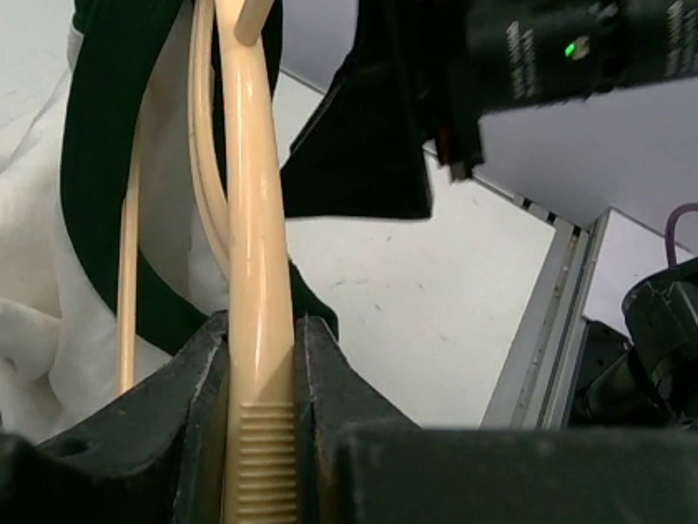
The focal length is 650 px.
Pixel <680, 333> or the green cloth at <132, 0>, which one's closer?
the green cloth at <132, 0>
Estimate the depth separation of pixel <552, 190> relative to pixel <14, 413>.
about 39.9 centimeters
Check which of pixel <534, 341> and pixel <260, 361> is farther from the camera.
pixel <534, 341>
